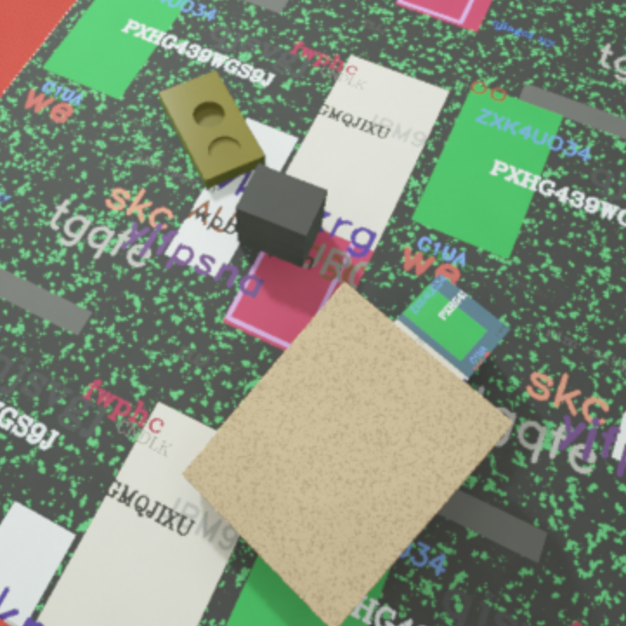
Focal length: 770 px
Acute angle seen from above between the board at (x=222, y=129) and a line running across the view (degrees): 62 deg
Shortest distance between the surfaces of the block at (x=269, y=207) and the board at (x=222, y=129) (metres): 0.02 metres
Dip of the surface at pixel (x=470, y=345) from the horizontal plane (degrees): 0 deg
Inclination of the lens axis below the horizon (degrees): 68 deg
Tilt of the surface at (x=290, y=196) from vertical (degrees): 90 deg
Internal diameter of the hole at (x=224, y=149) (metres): 0.02 metres
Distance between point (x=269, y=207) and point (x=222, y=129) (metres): 0.09 metres
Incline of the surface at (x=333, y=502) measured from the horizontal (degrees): 21 deg
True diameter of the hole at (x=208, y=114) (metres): 0.02 metres
